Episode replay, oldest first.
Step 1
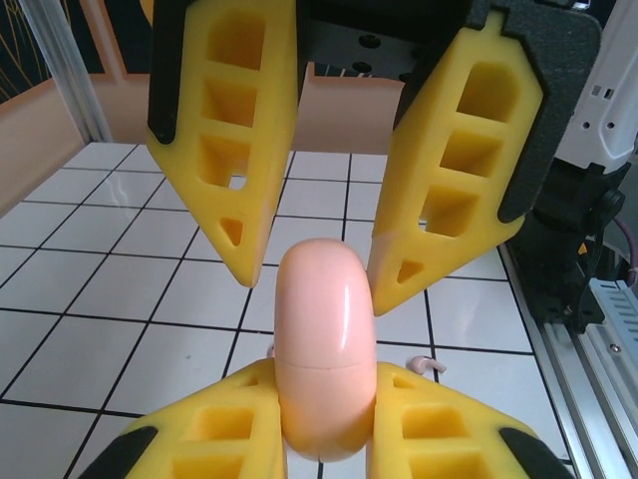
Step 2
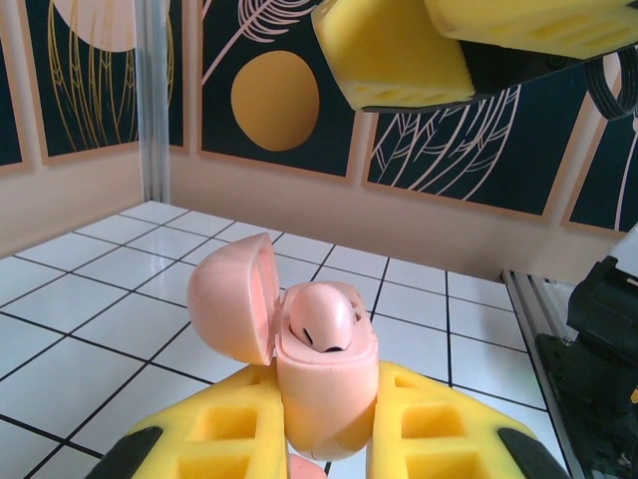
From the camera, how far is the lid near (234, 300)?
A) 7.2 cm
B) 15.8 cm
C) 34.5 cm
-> A)
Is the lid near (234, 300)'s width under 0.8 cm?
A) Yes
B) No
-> B)
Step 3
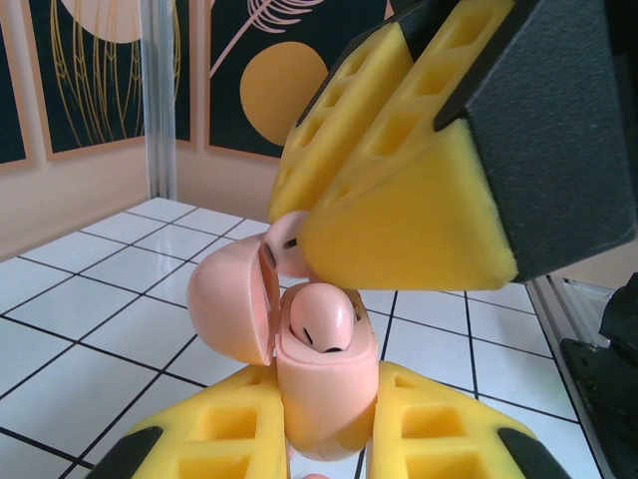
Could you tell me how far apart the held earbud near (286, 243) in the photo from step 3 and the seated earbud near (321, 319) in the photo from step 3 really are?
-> 2.0 cm
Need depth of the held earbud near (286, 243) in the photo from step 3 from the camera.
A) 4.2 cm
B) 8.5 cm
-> B)
